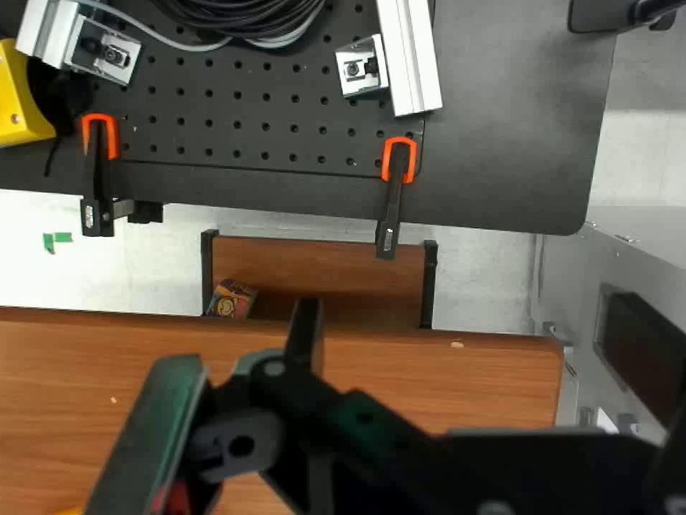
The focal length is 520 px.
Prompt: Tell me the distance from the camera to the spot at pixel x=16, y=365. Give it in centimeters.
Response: 50.2

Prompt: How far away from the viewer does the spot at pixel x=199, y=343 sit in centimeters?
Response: 47.9

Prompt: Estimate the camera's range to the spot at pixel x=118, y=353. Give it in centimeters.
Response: 49.0

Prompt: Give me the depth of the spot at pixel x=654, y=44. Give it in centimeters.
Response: 105.4

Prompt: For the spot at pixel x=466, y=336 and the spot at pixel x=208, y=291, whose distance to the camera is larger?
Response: spot at pixel x=208, y=291

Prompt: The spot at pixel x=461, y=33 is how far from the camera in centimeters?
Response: 45.3

